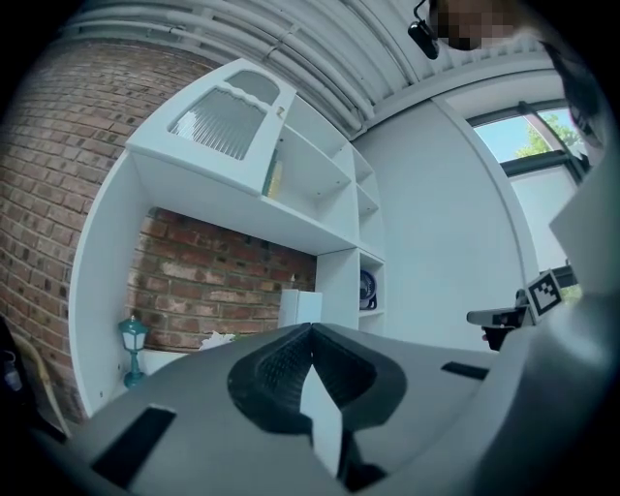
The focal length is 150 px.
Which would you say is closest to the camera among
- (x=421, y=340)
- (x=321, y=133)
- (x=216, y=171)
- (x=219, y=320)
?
(x=216, y=171)

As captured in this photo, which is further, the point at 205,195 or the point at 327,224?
the point at 327,224

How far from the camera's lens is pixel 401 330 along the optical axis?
0.652m

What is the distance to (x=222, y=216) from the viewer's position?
0.395 m

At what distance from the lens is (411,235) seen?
0.755m

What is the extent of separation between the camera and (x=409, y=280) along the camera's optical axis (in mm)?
704

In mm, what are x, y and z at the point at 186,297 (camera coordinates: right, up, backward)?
(-419, -168, -397)

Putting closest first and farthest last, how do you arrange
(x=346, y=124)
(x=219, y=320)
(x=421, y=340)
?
(x=219, y=320), (x=421, y=340), (x=346, y=124)

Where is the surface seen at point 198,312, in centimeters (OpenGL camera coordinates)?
(-38.8, -22.3, -41.3)

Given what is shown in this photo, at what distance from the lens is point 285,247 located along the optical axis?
0.713m

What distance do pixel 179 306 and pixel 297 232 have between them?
478 mm

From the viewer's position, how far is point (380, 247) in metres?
0.762

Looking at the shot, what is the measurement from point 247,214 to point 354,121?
54.34 inches

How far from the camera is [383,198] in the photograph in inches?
37.14

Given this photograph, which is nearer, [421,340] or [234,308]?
[234,308]

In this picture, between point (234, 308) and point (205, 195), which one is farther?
point (234, 308)

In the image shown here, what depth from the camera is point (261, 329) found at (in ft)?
1.822

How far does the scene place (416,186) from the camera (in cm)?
78.9

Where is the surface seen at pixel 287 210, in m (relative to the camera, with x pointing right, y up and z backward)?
(-0.056, 0.095, -0.356)

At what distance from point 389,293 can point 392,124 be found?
1.484 metres

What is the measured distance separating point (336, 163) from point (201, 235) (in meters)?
0.766

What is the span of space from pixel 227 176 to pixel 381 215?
819 mm

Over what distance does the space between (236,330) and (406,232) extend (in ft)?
3.264
